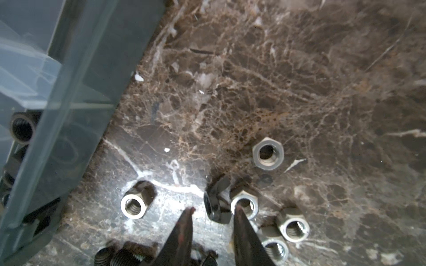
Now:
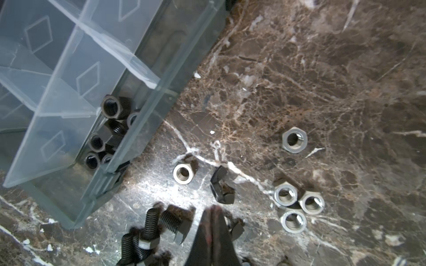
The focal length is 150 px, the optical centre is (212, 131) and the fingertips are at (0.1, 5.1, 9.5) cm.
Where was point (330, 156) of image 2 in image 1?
[314, 169]
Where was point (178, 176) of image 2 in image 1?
[128, 209]
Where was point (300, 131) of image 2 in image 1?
[274, 142]
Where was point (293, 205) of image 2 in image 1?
[271, 232]
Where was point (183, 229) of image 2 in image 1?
out of view
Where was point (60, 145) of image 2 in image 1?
out of view
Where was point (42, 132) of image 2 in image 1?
out of view
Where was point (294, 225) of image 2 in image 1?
[274, 256]
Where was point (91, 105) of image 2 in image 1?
out of view
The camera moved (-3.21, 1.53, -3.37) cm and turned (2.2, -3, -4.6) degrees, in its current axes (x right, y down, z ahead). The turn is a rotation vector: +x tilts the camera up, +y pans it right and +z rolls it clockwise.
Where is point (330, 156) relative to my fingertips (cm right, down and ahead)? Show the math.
Same point in image 1: (314, 169)
Lens distortion: small
Without the rotation = (314, 169) rotated by (-2.2, 3, 4.6) degrees = (323, 186)
Shift in y = 186 - 156 = 30 px
Pixels from centre = 186 - 131 = 55 px
Depth = (focal length * move down - pixels from centre * move ahead) / shift = (150 * 1.53 - 55 * (-3.37)) / 30 = (229.5 - (-185.35)) / 30 = 414.85 / 30 = 13.8 cm
Right of the camera: about 11.0 cm
Down from the camera: about 2.2 cm
From the fingertips = (right, down, depth) - fingertips = (11.0, 2.2, 13.8) - (0.1, 5.1, 9.5) = (10.9, -2.9, 4.3) cm
Between the fingers? no
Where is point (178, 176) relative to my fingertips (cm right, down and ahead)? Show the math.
Same point in image 1: (128, 209)
Lens distortion: small
Without the rotation = (128, 209) rotated by (-2.2, 3, 4.6) degrees = (130, 207)
Shift in x = 130 - 178 = -48 px
Pixels from centre = 130 - 212 = -82 px
Depth = (focal length * move right - pixels from centre * move ahead) / shift = (150 * (-3.21) - (-82) * (-3.37)) / (-48) = (-481.5 - 276.34) / (-48) = -757.84 / (-48) = 15.8 cm
Right of the camera: about -3.6 cm
Down from the camera: about 4.4 cm
From the fingertips = (right, down, depth) - fingertips = (-3.6, 4.4, 15.8) - (0.1, 5.1, 9.5) = (-3.7, -0.7, 6.3) cm
Between the fingers? no
